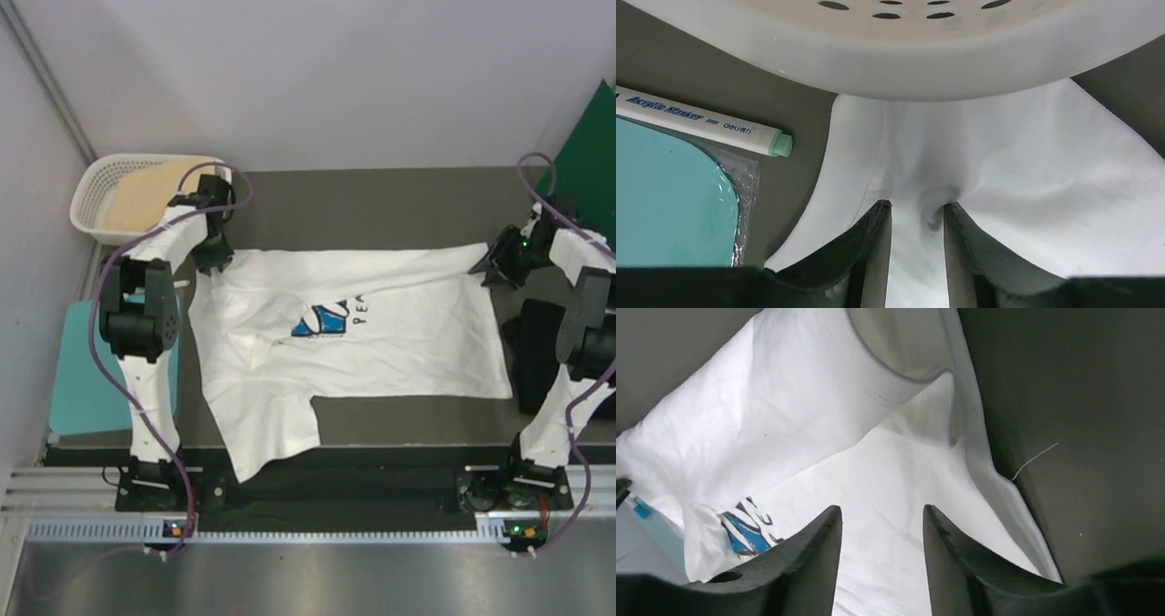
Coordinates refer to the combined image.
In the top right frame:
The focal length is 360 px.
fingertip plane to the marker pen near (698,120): 0.03 meters
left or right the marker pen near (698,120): Left
